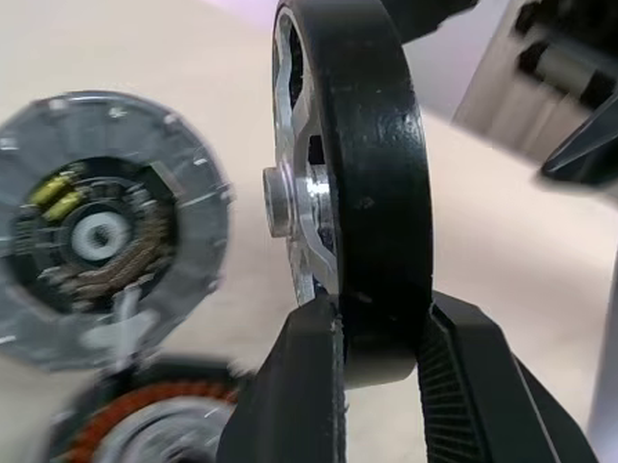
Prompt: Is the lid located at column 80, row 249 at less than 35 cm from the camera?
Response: yes

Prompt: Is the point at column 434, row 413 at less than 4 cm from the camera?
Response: no

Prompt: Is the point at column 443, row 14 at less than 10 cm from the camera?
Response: no

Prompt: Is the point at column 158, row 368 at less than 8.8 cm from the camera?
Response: no

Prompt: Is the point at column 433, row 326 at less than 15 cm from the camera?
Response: yes

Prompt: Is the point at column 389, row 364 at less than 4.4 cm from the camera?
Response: no

